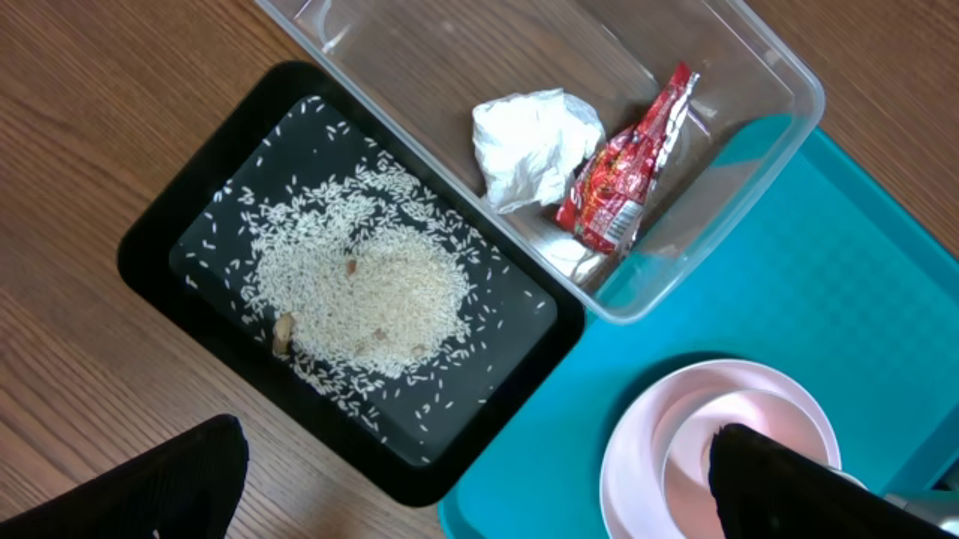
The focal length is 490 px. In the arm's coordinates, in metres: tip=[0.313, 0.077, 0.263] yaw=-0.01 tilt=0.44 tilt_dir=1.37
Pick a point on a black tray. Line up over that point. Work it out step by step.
Black tray: at (414, 464)
Going straight down, the gripper lands at: (448, 307)
Error right in the picture: about -0.025 m
Error up in the picture: about -0.119 m
Picture right, in the arm's axes = (cos(yaw), sin(yaw)) = (cos(-0.01), sin(-0.01)) = (1.000, -0.010)
Picture up, in the arm's axes = (-sin(yaw), cos(yaw)) = (0.010, 1.000)
Move = error right * picture right + error up * picture up = -0.025 * (1.000, -0.010) + (-0.119) * (0.010, 1.000) = (-0.026, -0.119) m
Goal = tip + move = (0.313, 0.077) + (-0.026, -0.119) = (0.287, -0.042) m
Length of the move = sqrt((-0.026)^2 + (-0.119)^2) = 0.122 m
Lined up to begin with (within 0.02 m)? 0.122 >= 0.02, so no
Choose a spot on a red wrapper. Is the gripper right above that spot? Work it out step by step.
Red wrapper: at (601, 210)
Going straight down, the gripper lands at: (448, 307)
Error right in the picture: about 0.101 m
Error up in the picture: about 0.069 m
Picture right, in the arm's axes = (cos(yaw), sin(yaw)) = (cos(-0.01), sin(-0.01)) = (1.000, -0.010)
Picture up, in the arm's axes = (-sin(yaw), cos(yaw)) = (0.010, 1.000)
Move = error right * picture right + error up * picture up = 0.101 * (1.000, -0.010) + 0.069 * (0.010, 1.000) = (0.102, 0.068) m
Goal = tip + move = (0.313, 0.077) + (0.102, 0.068) = (0.415, 0.145) m
Length of the move = sqrt(0.102^2 + 0.068^2) = 0.123 m
Lined up (within 0.02 m)? 0.123 >= 0.02, so no
